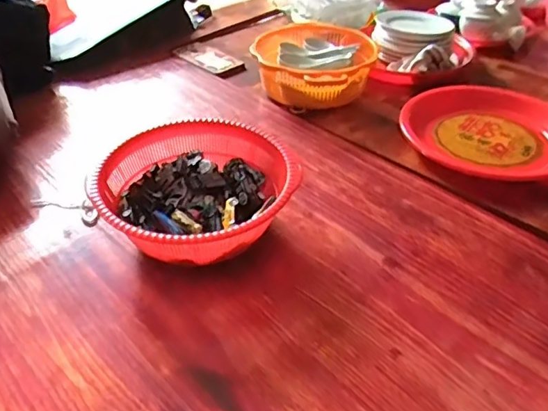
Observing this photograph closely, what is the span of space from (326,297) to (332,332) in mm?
45

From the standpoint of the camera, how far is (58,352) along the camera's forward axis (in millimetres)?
527

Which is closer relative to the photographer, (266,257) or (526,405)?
(526,405)

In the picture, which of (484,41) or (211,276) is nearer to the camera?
(211,276)

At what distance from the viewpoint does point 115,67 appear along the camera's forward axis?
105.2cm

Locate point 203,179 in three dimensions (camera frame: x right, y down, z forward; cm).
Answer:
(-8.8, -3.3, 65.5)

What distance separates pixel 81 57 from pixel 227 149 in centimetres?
50.7

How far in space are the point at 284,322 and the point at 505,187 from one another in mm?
364

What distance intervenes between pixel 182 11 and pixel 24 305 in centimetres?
79.1

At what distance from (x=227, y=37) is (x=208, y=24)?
5.5 cm

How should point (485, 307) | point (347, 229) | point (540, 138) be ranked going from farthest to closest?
1. point (540, 138)
2. point (347, 229)
3. point (485, 307)

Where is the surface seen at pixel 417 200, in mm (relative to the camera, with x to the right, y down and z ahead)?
(191, -6, 720)

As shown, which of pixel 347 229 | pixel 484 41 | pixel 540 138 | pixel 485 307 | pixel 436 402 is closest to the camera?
pixel 436 402

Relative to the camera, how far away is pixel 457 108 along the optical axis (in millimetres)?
884

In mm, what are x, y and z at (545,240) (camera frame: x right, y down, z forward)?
(329, 42, 663)

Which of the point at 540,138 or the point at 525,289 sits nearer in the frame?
the point at 525,289

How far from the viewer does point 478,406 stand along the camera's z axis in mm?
498

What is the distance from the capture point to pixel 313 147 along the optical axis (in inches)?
32.44

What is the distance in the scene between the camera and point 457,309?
58.3cm

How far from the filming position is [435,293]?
60.0 cm

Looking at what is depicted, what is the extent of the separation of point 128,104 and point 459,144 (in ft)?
1.85

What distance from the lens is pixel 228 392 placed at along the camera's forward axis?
0.50 m

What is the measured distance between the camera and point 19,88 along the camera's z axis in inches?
37.18
